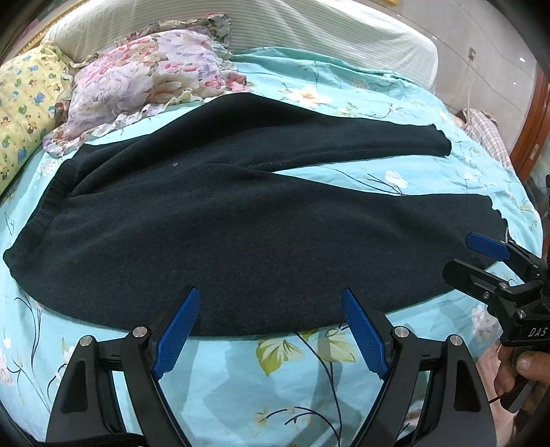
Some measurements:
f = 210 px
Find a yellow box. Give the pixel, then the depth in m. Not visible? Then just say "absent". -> absent
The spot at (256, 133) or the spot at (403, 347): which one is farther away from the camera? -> spot at (256, 133)
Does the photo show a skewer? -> nope
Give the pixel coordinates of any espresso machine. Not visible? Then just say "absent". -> absent
